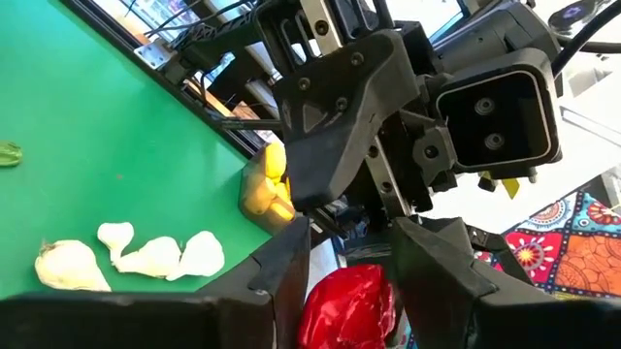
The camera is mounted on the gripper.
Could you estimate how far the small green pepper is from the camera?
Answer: about 12.3in
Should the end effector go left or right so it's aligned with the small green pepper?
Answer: left
